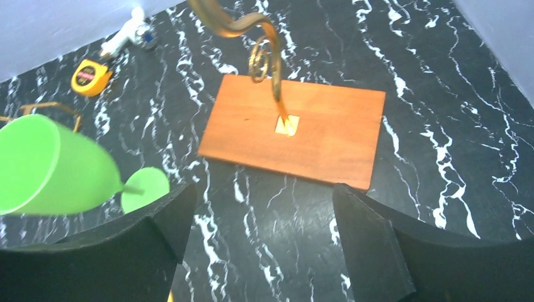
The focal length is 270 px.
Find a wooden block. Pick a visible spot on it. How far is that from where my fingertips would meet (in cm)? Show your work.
Where the fingertips would meet: pixel (264, 188), depth ~ 14.9 cm
Wooden block: pixel (327, 154), depth ~ 31.3 cm
Forward = object depth - fingertip depth = 31.3 - 14.9 = 16.4 cm
Right of the fingertips ~ 7.0 cm
Down from the fingertips ~ -1.8 cm
Straight-line distance = sqrt(forward**2 + right**2 + down**2) = sqrt(16.4**2 + 7.0**2 + (-1.8)**2) = 17.9 cm
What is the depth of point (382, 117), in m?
0.332
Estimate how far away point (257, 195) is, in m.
0.338
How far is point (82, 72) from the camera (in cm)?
45.1
